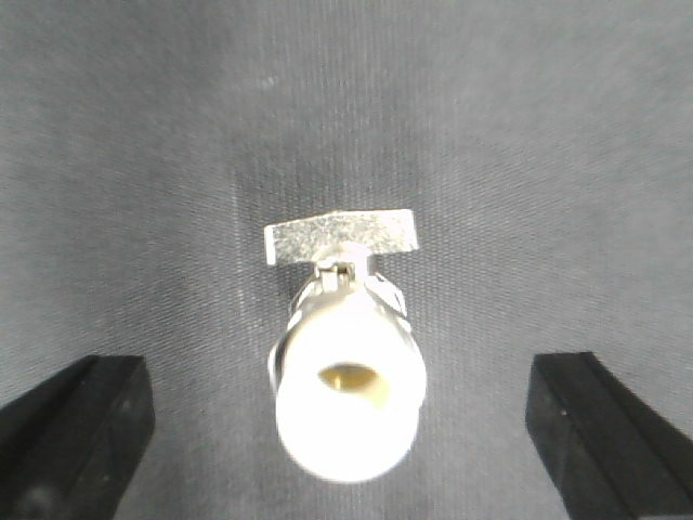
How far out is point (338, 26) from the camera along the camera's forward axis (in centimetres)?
19.4

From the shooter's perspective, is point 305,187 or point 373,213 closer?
point 373,213

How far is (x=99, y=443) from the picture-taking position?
0.277 ft

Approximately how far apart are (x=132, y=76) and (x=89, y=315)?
0.300 feet

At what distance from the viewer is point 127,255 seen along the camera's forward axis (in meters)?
0.203

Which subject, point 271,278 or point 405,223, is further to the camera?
point 271,278

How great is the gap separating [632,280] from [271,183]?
144 mm

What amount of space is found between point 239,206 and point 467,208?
0.086 meters

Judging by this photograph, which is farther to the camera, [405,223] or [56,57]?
[56,57]

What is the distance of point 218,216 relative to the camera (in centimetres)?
20.1

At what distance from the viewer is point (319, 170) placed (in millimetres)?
200

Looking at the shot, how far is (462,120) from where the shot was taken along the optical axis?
19.9cm

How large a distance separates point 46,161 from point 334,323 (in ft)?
0.438

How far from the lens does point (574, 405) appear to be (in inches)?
3.54

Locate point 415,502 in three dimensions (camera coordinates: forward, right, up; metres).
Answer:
(0.219, 0.033, -0.108)

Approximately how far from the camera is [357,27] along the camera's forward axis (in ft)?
0.636

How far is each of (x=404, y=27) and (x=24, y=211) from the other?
0.156m

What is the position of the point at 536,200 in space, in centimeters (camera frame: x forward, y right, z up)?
(20.3, 7.6, 1.3)

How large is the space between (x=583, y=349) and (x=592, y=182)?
0.065 m

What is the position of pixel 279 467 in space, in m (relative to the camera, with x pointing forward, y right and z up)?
(0.215, -0.022, -0.093)

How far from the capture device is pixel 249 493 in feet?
0.711
